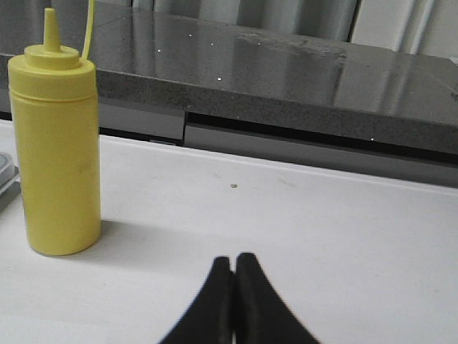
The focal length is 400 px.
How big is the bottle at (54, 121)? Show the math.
Physical span ≈ 19.8 cm
Edge pixels: (47, 8), (63, 254)
Span in the image = √((63 − 47)² + (254 − 8)²) = 247 px
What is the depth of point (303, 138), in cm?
59.6
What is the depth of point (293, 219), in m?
0.460
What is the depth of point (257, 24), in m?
1.126
